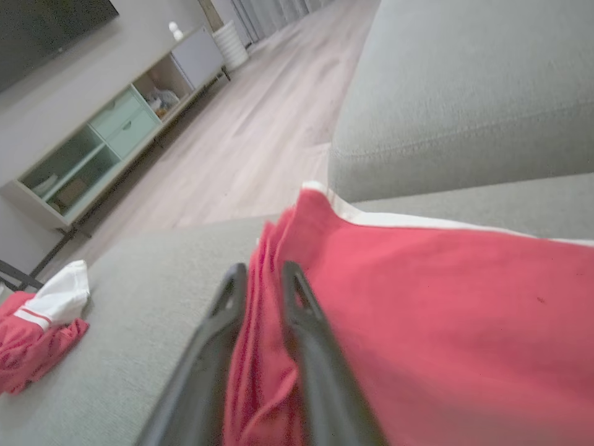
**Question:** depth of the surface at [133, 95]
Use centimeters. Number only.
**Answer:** 201.3

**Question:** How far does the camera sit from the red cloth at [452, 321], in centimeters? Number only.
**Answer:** 14.2

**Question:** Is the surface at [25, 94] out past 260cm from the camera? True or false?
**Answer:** False.

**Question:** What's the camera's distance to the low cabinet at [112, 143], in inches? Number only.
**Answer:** 74.1

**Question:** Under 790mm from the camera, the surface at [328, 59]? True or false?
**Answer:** False.

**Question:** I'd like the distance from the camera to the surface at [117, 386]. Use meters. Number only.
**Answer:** 0.242

